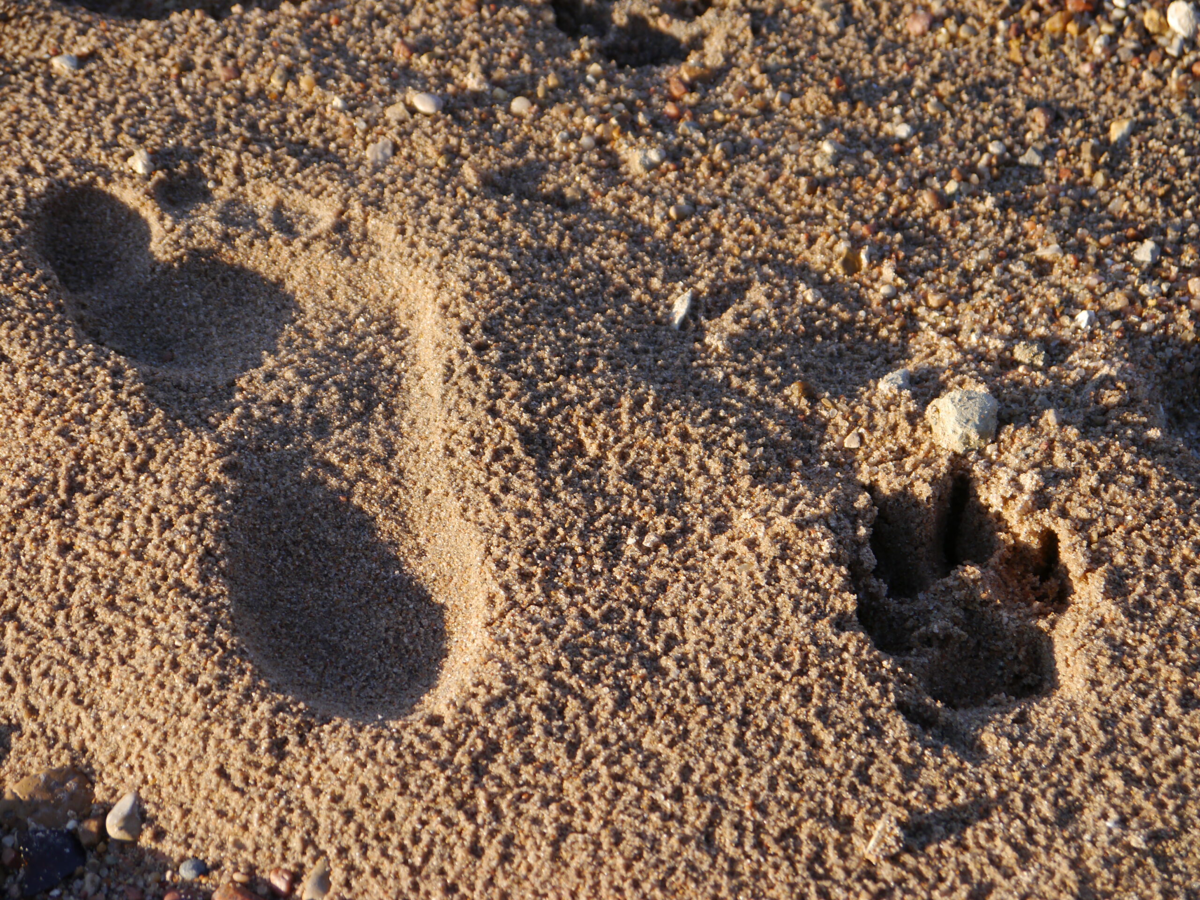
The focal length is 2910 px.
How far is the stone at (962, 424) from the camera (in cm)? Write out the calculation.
Opposite edges: (927, 418), (997, 419)
Real size ≈ 2.3 cm
Apparent size = √((997 - 927)² + (419 - 418)²) = 70 px
Depth = focal length × real size / apparent size = 2910 × 2.3 / 70 = 95.6 cm
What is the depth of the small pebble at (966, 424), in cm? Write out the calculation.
Opposite edges: (925, 415), (996, 415)
Real size ≈ 2.3 cm
Apparent size = 996 - 925 = 71 px
Depth = focal length × real size / apparent size = 2910 × 2.3 / 71 = 94.3 cm
